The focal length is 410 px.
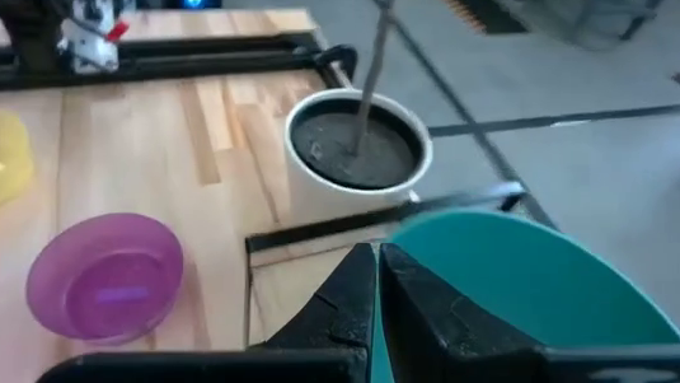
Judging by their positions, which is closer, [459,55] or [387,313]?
[387,313]

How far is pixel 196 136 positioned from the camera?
52.7 cm

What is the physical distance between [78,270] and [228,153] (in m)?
0.210

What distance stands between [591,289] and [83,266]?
40.5 centimetres

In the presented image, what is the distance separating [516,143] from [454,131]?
0.327m

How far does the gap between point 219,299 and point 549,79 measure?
2695mm

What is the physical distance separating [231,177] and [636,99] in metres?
2.921

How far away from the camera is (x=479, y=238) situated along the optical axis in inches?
8.18

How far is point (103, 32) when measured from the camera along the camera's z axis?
0.555 m

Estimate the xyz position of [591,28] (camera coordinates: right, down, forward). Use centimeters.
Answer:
(193.8, -125.2, 316.6)

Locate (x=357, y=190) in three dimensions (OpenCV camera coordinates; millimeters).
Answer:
(15, -1, 337)

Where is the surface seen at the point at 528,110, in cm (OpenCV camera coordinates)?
(103.9, -44.9, 227.7)

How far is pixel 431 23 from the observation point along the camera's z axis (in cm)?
278.1

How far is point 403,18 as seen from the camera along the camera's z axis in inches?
108.94

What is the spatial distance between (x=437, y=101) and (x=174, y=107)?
1822mm

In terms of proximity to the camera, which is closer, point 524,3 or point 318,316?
point 318,316

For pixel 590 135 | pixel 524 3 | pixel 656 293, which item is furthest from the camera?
pixel 524 3

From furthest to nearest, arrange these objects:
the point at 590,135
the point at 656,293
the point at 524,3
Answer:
the point at 524,3 > the point at 590,135 > the point at 656,293

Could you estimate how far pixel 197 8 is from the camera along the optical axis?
6.329ft

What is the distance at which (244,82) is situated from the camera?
0.619 meters

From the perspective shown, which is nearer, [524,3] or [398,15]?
[398,15]

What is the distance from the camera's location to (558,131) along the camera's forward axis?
2.197 m

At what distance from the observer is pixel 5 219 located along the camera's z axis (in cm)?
40.8
